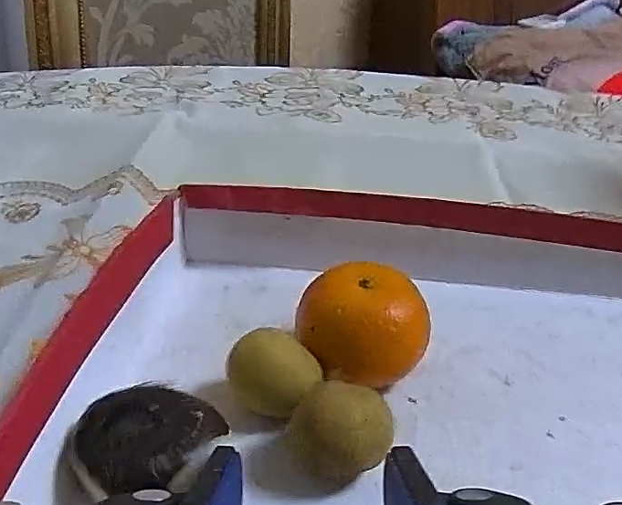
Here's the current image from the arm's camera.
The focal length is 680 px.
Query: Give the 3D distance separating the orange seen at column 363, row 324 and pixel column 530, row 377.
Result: 6.7 centimeters
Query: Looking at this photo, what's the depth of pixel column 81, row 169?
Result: 37.3 centimeters
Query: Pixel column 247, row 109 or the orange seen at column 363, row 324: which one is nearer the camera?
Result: the orange seen at column 363, row 324
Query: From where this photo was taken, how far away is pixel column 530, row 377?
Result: 22.6 centimeters
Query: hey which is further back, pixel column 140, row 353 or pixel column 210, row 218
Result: pixel column 210, row 218
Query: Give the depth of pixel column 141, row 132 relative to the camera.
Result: 42.4 centimeters
